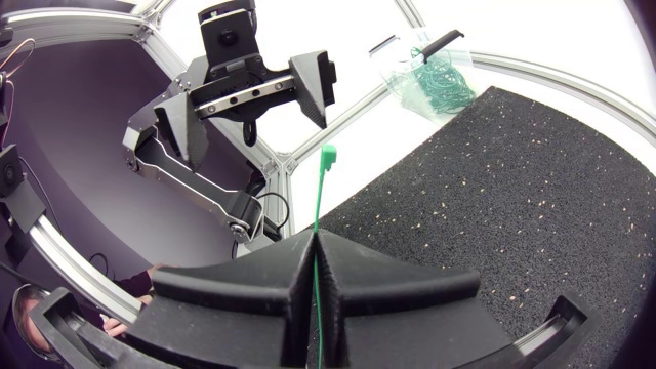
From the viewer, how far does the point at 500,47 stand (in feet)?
1.32

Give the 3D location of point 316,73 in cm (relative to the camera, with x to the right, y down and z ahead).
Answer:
(-0.2, -7.4, 16.2)

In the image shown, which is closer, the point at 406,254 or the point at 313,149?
the point at 406,254

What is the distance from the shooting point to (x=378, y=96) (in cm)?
75.6

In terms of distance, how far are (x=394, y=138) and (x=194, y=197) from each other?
1.549ft

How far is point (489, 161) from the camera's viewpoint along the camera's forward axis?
0.30m

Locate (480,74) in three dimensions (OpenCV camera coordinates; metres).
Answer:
(0.441, -0.269, 0.481)

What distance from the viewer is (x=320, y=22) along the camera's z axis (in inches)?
25.47

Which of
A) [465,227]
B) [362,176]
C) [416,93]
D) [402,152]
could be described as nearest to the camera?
[465,227]

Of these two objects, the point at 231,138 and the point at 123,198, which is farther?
the point at 123,198

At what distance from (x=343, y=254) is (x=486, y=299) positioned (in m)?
0.25

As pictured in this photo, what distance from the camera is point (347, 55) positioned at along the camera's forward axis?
0.71m

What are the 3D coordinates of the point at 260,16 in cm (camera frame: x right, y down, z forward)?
(-18.5, -50.2, 61.2)

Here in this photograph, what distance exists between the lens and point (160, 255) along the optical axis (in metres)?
1.15

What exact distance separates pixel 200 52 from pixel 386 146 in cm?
65.9

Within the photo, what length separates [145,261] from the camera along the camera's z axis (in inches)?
40.52

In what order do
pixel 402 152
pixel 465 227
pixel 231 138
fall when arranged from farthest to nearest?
1. pixel 231 138
2. pixel 402 152
3. pixel 465 227

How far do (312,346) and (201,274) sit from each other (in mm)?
341

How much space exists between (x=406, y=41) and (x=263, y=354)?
0.73m

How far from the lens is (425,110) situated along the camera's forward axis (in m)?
0.47

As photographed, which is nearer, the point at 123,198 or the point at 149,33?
the point at 149,33

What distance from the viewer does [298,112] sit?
780 millimetres

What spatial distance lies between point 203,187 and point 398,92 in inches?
20.67
